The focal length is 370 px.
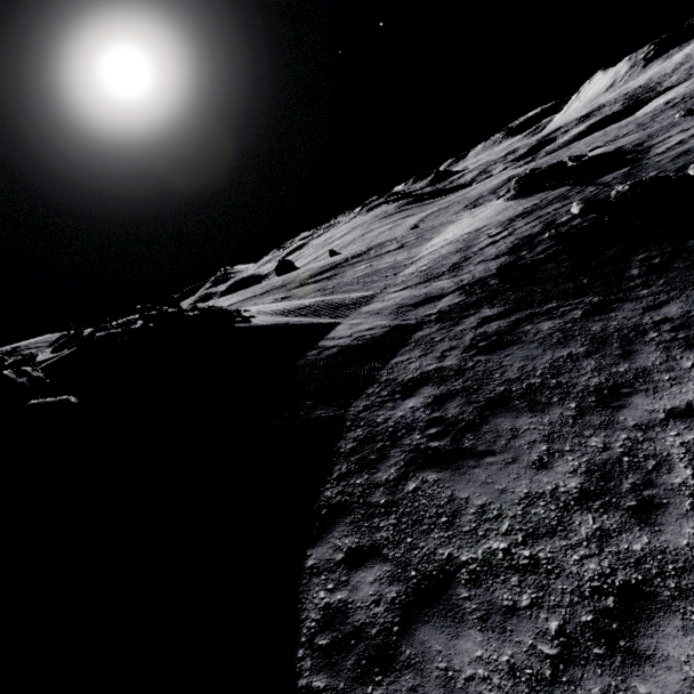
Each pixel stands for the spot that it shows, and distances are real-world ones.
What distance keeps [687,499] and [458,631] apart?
3542 millimetres

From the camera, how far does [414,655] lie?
4298 millimetres

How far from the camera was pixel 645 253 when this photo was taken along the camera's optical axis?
11208 mm

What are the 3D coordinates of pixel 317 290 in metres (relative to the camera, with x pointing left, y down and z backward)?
(1.78, -3.54, -22.71)

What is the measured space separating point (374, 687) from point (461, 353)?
758 centimetres

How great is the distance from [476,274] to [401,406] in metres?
9.21

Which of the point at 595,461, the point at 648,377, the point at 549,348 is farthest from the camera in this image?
the point at 549,348

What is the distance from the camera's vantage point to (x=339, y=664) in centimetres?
446

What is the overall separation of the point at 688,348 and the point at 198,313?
15774 millimetres

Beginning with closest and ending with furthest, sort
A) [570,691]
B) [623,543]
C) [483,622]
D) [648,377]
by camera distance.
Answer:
[570,691] → [483,622] → [623,543] → [648,377]

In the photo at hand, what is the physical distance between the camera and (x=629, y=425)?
628cm

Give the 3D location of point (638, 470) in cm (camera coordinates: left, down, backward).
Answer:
(-438, 185, -549)

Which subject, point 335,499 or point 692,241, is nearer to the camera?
point 335,499

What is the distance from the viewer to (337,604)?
200 inches

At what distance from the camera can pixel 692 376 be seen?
6.72m

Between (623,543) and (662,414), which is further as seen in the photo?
(662,414)

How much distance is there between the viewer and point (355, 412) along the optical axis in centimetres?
917

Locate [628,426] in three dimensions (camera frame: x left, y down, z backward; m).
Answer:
(-4.83, 1.35, -6.26)

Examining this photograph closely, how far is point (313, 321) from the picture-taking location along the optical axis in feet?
51.8

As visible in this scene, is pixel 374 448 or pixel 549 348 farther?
pixel 549 348

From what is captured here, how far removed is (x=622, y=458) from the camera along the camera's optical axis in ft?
18.9

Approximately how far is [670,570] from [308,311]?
50.2 feet

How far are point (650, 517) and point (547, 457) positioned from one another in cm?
154
